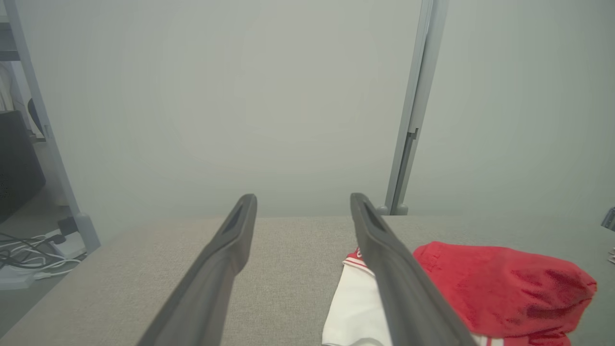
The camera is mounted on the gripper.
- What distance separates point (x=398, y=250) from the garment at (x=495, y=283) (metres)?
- 0.242 m
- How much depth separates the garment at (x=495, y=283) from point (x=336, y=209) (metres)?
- By about 0.566 m.
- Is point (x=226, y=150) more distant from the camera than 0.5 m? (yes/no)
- yes
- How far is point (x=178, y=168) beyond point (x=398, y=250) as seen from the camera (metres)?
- Close to 0.610 m.
